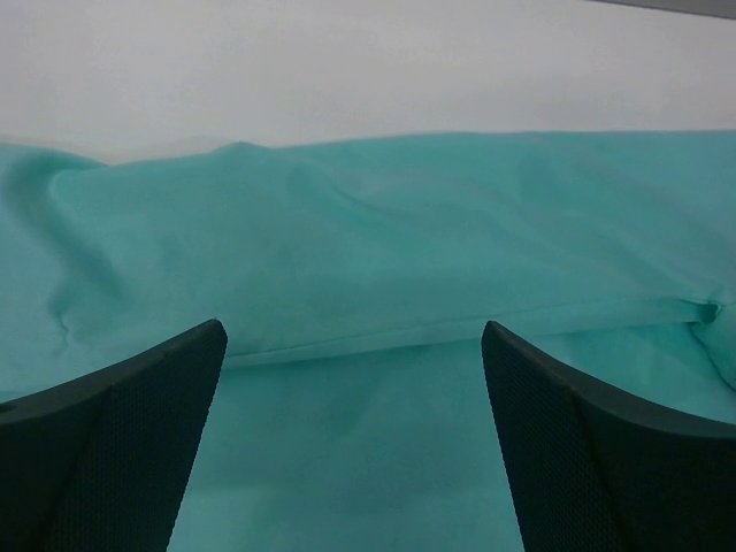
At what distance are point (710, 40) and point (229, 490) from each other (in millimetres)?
419

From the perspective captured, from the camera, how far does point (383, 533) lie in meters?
0.200

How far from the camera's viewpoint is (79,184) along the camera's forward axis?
0.197 meters

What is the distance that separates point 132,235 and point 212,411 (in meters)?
0.086

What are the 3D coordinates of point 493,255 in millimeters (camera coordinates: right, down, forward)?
(66, -13, 239)

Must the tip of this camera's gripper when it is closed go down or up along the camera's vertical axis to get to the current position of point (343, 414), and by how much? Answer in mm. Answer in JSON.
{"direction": "down", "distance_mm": 45}

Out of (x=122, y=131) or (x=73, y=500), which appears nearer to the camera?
(x=73, y=500)

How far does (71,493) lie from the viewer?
2.99 inches

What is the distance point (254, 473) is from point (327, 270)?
0.313ft

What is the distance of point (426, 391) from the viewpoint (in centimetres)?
21.7

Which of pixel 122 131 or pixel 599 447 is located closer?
pixel 599 447

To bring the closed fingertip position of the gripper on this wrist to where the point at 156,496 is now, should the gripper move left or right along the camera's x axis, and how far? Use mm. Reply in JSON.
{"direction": "left", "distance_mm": 44}

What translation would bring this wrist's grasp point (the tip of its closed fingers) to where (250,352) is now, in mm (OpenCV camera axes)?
(-47, 16, 53)

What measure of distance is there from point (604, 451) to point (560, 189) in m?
0.213

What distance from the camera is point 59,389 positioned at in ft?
0.295

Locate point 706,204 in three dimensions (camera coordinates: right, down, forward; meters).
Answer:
(0.214, -0.048, 0.283)

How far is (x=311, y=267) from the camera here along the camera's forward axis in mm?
217

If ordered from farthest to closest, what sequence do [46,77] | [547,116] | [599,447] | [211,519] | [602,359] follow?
1. [547,116]
2. [602,359]
3. [46,77]
4. [211,519]
5. [599,447]

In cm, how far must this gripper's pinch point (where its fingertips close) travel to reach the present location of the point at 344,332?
6.5

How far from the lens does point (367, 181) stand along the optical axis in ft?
0.762

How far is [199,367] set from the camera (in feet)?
0.431

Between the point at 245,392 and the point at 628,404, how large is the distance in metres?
0.157

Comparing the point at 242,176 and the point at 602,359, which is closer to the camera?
the point at 242,176

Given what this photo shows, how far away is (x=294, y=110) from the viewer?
0.234 m

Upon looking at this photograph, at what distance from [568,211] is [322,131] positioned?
14.4 cm

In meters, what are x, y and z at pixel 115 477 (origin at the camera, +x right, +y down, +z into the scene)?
(-0.050, 0.039, 0.089)

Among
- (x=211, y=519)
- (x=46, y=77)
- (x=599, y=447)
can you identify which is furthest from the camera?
(x=46, y=77)
